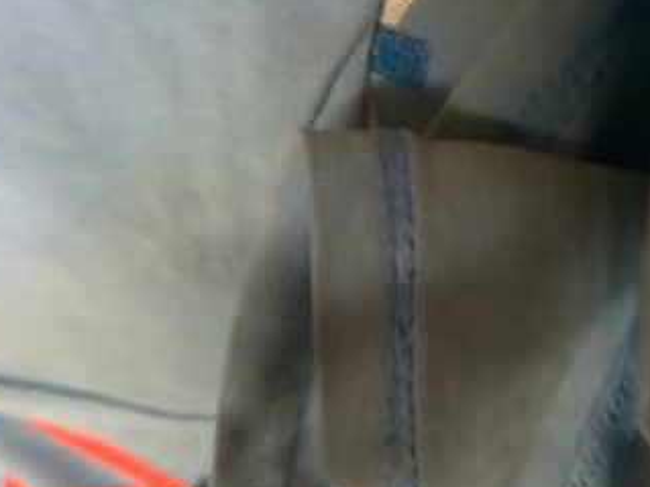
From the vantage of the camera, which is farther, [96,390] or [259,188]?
[96,390]

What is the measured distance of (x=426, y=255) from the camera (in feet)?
0.327

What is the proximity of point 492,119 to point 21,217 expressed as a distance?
8.9 centimetres

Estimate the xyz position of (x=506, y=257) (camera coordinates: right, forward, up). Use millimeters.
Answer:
(28, 98, -2)

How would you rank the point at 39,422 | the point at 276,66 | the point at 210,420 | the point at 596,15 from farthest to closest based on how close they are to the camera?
the point at 39,422 → the point at 210,420 → the point at 276,66 → the point at 596,15

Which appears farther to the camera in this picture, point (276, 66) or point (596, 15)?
point (276, 66)

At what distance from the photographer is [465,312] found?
0.331 ft

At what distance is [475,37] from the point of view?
0.330ft

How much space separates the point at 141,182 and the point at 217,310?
0.027 m

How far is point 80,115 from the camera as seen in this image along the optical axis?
121 mm

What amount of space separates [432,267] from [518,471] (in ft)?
0.133

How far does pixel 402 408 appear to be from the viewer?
0.348ft

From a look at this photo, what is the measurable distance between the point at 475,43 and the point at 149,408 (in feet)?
0.317

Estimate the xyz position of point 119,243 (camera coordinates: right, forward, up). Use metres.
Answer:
(-0.037, 0.126, 0.000)

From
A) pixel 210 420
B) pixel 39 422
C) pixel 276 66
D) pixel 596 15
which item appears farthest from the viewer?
pixel 39 422

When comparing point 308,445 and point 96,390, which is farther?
point 96,390

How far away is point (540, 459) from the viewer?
10.8 centimetres

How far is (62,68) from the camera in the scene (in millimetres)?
120

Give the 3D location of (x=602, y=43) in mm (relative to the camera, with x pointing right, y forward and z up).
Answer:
(39, 91, 28)

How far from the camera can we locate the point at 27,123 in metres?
0.124

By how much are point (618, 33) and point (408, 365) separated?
5.8 cm

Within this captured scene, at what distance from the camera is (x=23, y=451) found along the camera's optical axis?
0.554ft

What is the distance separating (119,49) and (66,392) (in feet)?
0.242
